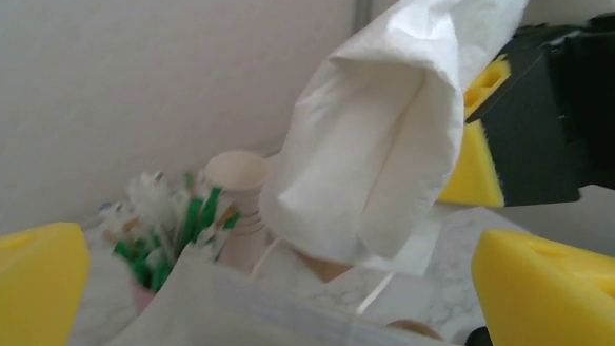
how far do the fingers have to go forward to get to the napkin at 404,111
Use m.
Approximately 0.045 m.
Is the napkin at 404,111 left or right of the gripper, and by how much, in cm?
3.8 cm to the right.
